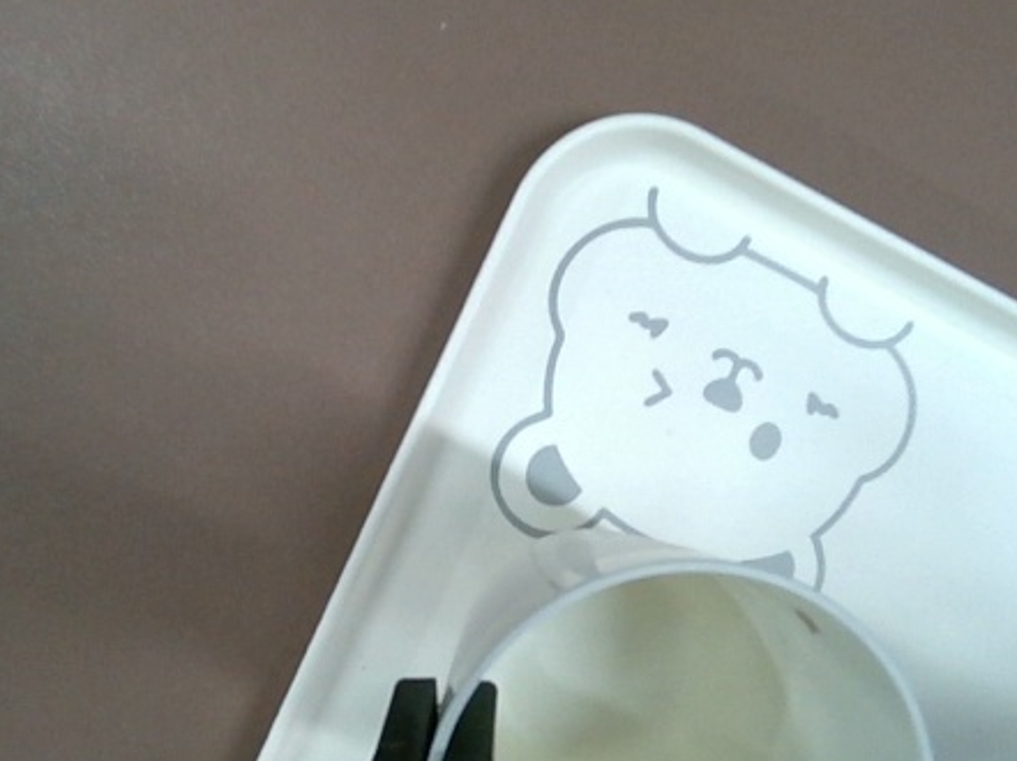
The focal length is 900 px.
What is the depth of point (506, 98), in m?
0.215
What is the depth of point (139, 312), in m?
0.208
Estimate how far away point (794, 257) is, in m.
0.224
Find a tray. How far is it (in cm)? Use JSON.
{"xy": [699, 358], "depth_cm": 22.3}
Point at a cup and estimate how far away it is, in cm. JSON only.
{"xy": [709, 688], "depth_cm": 19.5}
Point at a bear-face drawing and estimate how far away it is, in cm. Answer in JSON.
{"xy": [713, 418], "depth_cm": 22.5}
